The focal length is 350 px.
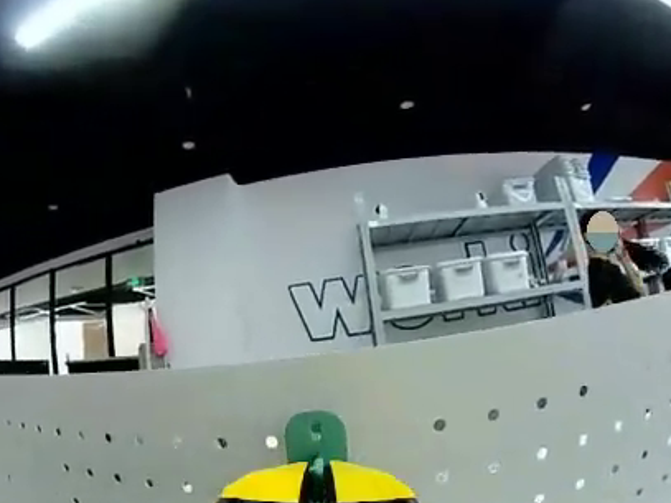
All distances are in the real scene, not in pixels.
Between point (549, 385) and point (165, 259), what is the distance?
294.1 centimetres

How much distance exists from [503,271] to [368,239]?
90.8 centimetres

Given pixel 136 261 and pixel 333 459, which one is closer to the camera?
pixel 333 459

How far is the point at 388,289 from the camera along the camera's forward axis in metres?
2.040

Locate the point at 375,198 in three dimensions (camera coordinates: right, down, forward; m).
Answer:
(0.327, -0.439, 2.855)

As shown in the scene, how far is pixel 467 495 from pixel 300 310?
257.5cm

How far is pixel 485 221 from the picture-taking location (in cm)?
242.0

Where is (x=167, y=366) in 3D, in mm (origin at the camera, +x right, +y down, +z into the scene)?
(-1287, 859, 2341)

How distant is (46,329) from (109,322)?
1.196m

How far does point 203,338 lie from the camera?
2.474m

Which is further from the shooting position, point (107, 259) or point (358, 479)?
point (107, 259)

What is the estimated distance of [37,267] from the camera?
11.434 ft

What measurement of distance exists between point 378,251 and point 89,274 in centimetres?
336.1

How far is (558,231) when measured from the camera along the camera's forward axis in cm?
268.9

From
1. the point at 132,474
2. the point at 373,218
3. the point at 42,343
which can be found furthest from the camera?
the point at 42,343

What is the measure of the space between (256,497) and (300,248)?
2.729m

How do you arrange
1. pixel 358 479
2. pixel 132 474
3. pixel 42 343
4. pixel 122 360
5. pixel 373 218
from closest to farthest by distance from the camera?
pixel 358 479, pixel 132 474, pixel 373 218, pixel 122 360, pixel 42 343

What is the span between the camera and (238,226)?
279.6 centimetres

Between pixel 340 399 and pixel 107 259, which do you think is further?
pixel 107 259

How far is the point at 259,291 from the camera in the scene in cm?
269.6

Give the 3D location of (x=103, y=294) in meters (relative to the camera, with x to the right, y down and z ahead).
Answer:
(-2.678, 0.416, 3.368)

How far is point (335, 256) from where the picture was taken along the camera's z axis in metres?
2.754

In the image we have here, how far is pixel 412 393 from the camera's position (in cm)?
13.9
